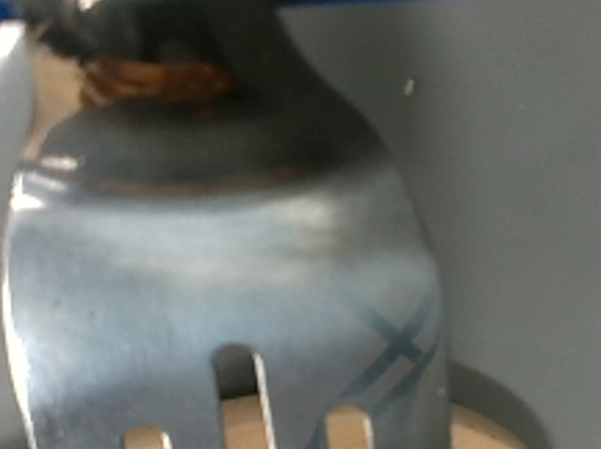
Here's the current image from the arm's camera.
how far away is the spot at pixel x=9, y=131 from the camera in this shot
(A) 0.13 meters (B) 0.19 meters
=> (A)
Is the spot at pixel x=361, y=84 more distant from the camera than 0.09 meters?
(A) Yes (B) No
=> (A)
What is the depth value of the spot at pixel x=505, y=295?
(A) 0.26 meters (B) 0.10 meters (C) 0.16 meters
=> (C)
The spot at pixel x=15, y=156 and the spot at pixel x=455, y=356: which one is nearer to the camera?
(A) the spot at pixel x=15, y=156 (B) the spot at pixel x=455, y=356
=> (A)
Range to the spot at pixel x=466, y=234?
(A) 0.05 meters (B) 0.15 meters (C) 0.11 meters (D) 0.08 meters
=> (B)
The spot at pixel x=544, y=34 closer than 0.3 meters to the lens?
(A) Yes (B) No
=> (A)
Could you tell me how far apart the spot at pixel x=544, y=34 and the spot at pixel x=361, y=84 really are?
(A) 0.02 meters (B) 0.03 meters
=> (B)
